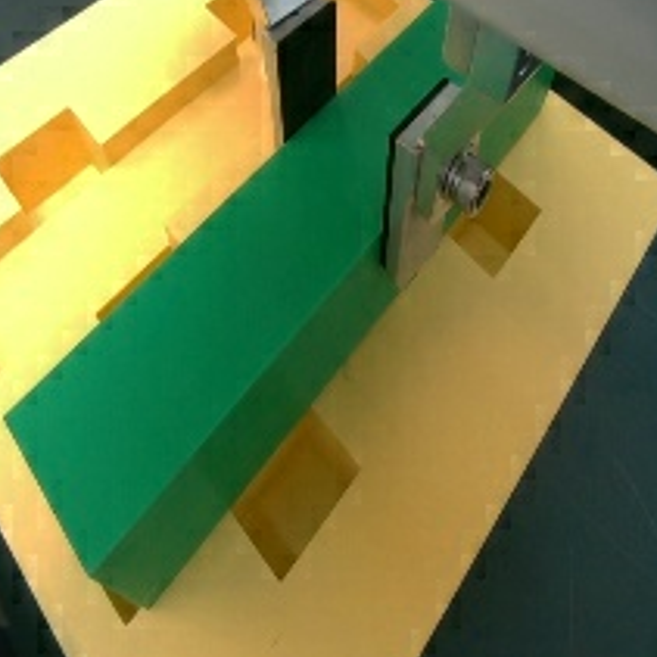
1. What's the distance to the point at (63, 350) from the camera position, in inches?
6.0 inches.
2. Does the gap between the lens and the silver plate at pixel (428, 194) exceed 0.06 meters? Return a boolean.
True
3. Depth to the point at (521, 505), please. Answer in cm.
19.4 centimeters.
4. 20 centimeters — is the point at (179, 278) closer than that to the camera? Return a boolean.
True
